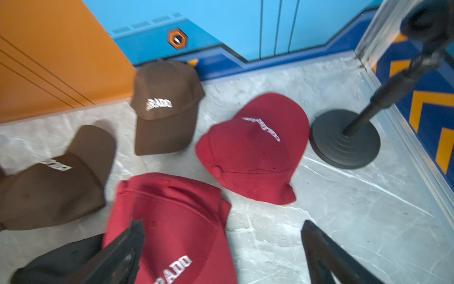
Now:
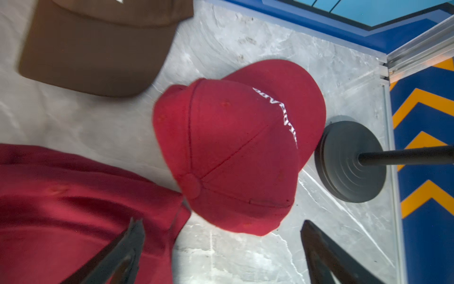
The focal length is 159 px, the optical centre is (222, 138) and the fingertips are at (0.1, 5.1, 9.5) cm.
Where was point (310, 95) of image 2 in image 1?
[285, 106]
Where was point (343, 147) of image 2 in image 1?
[328, 130]
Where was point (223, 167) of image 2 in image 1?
[230, 159]
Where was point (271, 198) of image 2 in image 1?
[260, 167]
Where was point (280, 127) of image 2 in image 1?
[258, 131]
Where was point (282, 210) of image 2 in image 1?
[272, 174]
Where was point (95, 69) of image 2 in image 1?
[166, 141]
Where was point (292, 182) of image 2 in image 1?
[274, 157]
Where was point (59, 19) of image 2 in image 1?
[148, 126]
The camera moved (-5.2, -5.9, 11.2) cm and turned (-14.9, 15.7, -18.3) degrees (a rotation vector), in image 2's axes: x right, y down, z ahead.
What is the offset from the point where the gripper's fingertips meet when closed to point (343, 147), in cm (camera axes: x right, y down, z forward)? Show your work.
In image 1: (328, 130)
Lens distortion: small
With the camera's turn undone = (328, 130) rotated by (14.9, -15.7, 18.3) degrees = (279, 116)
Parallax in x = 279 - 343 = -64 px
Pixels from centre = 279 - 222 = 57 px
Depth = (focal length * move right - pixels from centre * move ahead) / parallax = (159 * (-5.2) - 57 * 11.2) / (-64) = (-826.8 - 638.4) / (-64) = -1465.2 / (-64) = 22.9 cm
Right of the camera = (x - centre x) * depth / focal length = (343 - 222) * 22.9 / 159 = 17.4 cm
Down from the camera = (y - centre y) * depth / focal length = (147 - 138) * 22.9 / 159 = 1.3 cm
Offset = (right, down, depth) - fingertips = (17.4, 1.3, 22.9) - (0.1, 5.1, 9.5) = (17.3, -3.8, 13.4) cm
Would the fingertips close on that exact spot? no
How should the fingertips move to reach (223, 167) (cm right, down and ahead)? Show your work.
In image 1: (230, 159)
Lens distortion: small
With the camera's turn undone = (230, 159) rotated by (14.9, -15.7, 18.3) degrees = (186, 112)
Parallax in y = 112 - 167 = -55 px
Pixels from centre = 112 - 138 = -26 px
Depth = (focal length * move down - pixels from centre * move ahead) / parallax = (159 * (-5.9) - (-26) * 11.2) / (-55) = (-938.1 - (-291.2)) / (-55) = -646.9 / (-55) = 11.8 cm
Right of the camera ~ 0.1 cm
Down from the camera ~ 2.0 cm
Offset = (right, down, depth) - fingertips = (0.1, 2.0, 11.8) - (0.1, 5.1, 9.5) = (0.0, -3.1, 2.3) cm
Would the fingertips close on that exact spot? no
